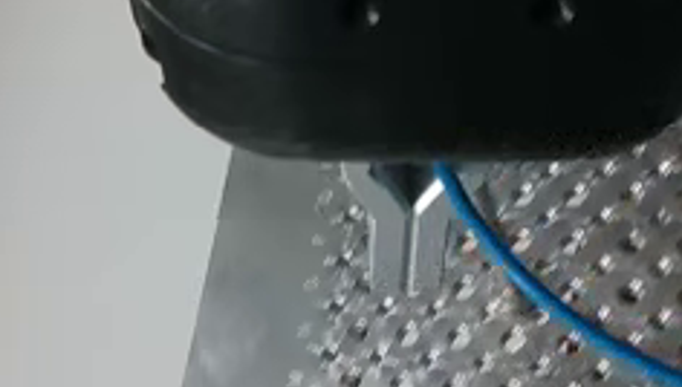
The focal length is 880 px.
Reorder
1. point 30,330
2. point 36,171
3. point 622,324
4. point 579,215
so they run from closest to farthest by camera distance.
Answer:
point 622,324 < point 579,215 < point 30,330 < point 36,171

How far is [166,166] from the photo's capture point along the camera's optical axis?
41.4cm

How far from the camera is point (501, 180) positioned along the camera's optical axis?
1.156 ft

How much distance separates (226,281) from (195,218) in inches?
1.56

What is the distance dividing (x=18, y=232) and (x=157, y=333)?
100mm

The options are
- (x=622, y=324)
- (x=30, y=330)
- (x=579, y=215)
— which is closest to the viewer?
(x=622, y=324)

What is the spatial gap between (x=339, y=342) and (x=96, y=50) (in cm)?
22.0

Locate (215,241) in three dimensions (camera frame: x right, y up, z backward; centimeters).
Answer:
(-5.5, -2.1, -38.2)

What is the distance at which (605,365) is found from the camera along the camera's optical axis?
309mm

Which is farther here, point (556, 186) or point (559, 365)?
point (556, 186)

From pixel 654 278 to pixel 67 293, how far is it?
0.250 meters

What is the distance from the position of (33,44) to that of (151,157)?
0.386ft

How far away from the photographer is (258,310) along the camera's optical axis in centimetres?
36.0

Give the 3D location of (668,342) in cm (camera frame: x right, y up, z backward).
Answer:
(11.3, -5.2, -30.4)

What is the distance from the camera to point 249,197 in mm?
386

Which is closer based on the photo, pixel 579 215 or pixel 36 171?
pixel 579 215

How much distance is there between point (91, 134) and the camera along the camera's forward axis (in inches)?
17.24

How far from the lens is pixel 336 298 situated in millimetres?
352

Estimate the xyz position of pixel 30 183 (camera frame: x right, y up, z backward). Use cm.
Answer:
(-15.4, 0.5, -43.6)

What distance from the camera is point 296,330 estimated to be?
0.350m

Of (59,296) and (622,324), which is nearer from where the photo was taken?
(622,324)

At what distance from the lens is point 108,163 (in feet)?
1.397

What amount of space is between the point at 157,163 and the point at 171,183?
0.050 feet
